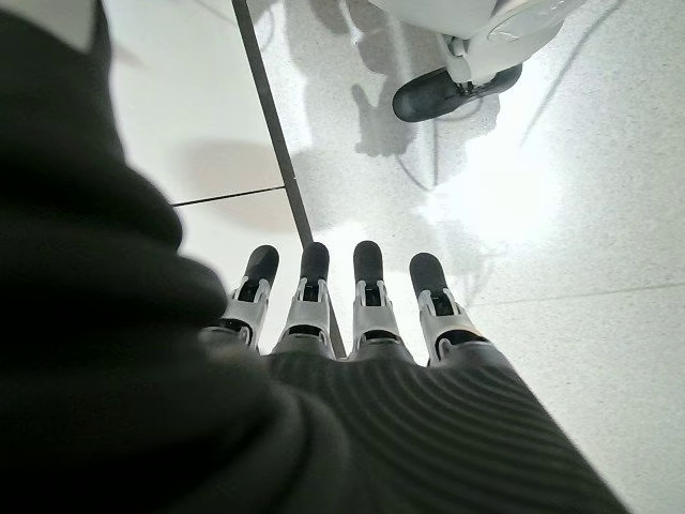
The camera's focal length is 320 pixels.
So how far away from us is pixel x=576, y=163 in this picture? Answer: About 17.6 inches
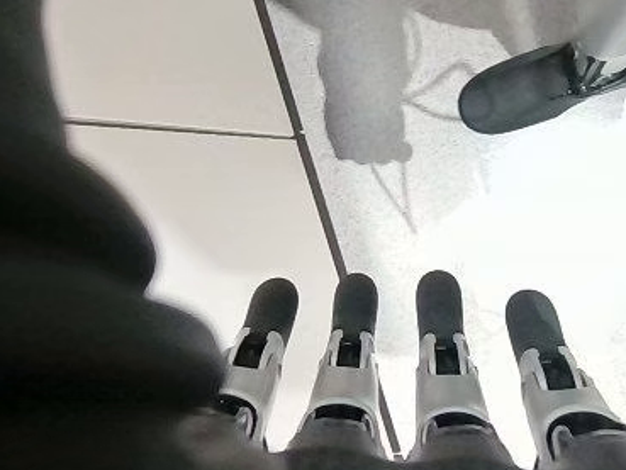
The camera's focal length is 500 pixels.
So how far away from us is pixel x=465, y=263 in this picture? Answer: About 20.1 inches
